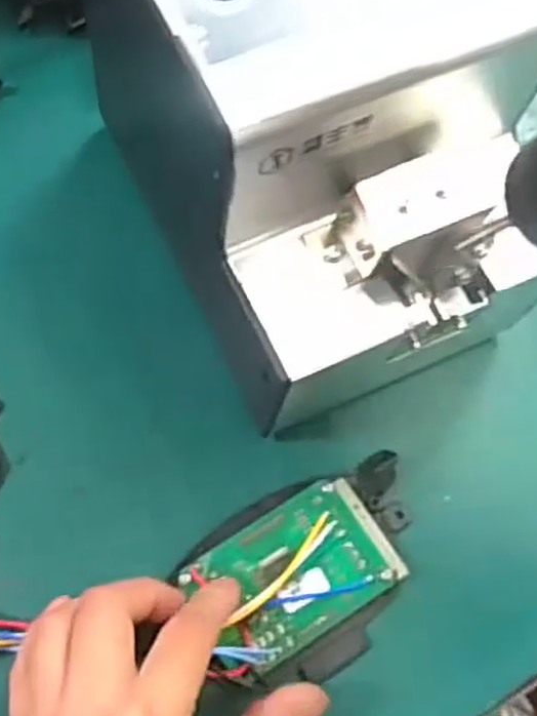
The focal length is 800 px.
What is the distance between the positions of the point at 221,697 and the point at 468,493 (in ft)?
0.429

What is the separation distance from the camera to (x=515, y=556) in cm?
33.4

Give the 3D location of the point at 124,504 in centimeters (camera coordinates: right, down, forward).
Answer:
(-6.2, 6.3, 33.7)

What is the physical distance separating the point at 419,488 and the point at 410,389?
0.142 ft

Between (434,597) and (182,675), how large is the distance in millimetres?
118

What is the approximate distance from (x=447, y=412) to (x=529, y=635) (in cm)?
9.4

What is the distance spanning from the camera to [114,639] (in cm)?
26.9

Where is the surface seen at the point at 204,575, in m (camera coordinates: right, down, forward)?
(-0.026, 0.086, 0.313)

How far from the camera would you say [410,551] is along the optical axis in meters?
0.334

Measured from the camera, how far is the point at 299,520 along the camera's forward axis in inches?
12.86

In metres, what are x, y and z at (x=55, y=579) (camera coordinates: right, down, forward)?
(-0.088, 0.092, 0.322)

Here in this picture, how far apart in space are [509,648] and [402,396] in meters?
0.109

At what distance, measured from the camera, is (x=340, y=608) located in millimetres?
319

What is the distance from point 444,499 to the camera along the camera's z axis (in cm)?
34.2

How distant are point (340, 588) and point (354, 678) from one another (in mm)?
34

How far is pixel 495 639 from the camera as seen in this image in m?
0.323

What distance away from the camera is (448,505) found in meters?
0.342

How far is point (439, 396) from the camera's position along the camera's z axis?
355 millimetres
